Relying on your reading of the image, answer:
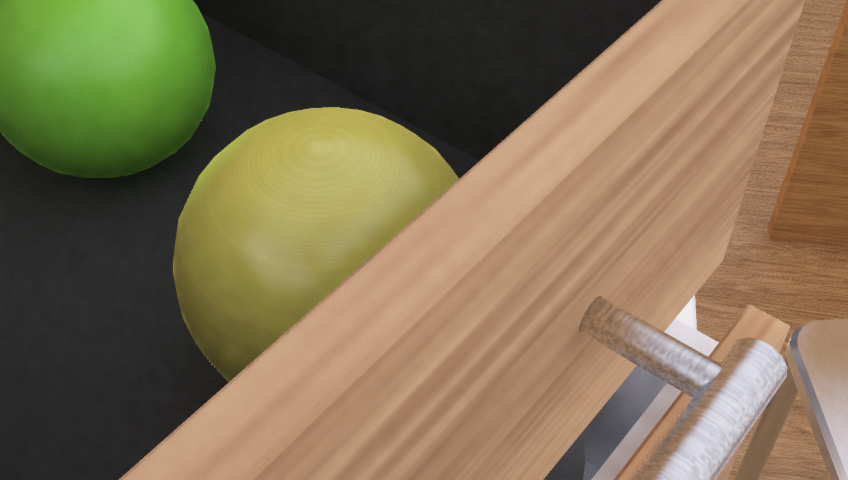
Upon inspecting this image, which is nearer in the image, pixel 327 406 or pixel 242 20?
pixel 327 406

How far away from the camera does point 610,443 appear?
34.4 cm

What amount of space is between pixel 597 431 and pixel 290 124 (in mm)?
178

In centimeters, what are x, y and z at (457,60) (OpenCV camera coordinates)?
(0.9, -4.8, 28.3)

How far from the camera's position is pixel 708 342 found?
294 millimetres

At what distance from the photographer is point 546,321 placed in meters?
0.181

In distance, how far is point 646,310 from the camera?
23.6 cm

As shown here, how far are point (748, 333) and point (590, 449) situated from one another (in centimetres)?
9.7

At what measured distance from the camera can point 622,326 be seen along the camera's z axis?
0.194m

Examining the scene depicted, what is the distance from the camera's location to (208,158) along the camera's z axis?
0.991 feet

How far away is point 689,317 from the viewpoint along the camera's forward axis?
0.553 meters

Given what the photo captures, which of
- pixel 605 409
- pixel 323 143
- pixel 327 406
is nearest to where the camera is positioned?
pixel 327 406

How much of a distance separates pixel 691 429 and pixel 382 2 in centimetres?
15.8

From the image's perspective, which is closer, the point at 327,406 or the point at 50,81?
the point at 327,406

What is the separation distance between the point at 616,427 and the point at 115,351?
0.162 meters

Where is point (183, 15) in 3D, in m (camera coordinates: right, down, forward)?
(-0.062, -0.058, 0.272)

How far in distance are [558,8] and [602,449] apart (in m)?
0.161

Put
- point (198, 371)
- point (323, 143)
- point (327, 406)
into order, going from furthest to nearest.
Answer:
point (198, 371)
point (323, 143)
point (327, 406)

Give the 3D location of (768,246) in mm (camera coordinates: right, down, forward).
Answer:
(607, 11, 1862)

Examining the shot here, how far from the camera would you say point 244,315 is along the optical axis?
0.201 meters

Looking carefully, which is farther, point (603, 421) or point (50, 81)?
point (603, 421)

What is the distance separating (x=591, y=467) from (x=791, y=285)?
1.551 m

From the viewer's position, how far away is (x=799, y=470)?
1553 millimetres
